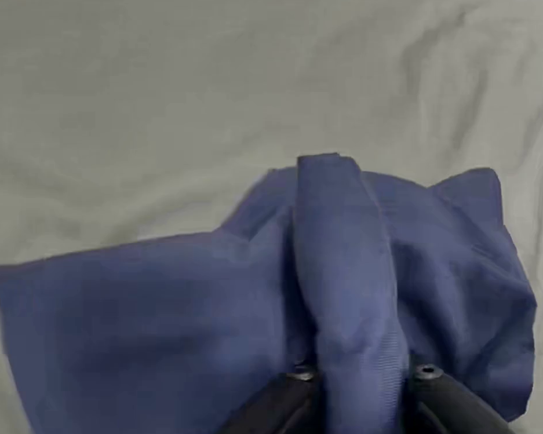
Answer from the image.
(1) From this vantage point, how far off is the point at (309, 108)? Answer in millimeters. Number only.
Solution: 196
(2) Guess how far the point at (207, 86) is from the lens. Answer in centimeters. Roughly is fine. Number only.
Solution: 19
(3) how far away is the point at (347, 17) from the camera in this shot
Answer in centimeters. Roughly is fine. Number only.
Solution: 23
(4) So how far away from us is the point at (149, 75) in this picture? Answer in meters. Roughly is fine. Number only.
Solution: 0.19
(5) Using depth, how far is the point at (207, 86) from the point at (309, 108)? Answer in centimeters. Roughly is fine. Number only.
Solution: 6
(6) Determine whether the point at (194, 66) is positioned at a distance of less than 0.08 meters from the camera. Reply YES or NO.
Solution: NO
